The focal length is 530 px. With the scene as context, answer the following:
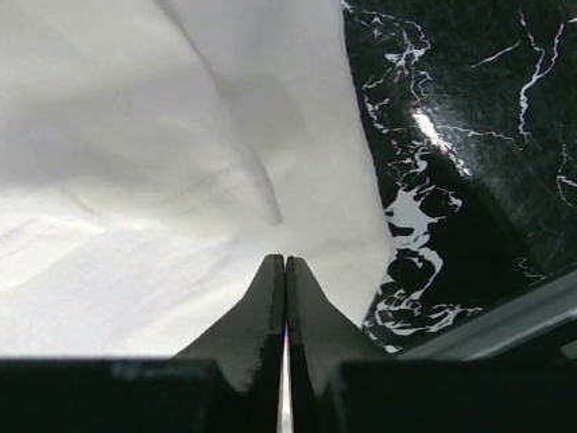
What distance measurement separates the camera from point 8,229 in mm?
176

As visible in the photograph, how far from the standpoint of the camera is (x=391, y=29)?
151 millimetres

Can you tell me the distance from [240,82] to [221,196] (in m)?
0.043

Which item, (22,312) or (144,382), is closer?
(144,382)

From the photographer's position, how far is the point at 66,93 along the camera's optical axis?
0.146 m

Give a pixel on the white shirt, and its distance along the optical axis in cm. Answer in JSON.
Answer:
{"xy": [58, 115], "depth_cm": 15.0}

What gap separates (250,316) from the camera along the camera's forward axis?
0.333ft

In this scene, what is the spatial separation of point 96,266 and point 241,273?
0.055 m

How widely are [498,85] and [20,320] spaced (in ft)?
0.650

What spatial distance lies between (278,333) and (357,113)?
95mm

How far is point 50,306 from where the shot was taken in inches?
8.13

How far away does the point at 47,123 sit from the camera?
15.1 cm

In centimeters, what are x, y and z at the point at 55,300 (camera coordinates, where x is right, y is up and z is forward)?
(-9.0, -3.2, 20.4)

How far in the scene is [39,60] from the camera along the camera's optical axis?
139 millimetres

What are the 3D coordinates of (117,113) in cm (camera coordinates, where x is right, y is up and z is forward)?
(-5.0, 3.0, 15.4)

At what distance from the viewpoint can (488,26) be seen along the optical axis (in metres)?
0.155

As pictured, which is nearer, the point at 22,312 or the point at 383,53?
the point at 383,53

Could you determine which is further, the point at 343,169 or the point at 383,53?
the point at 343,169
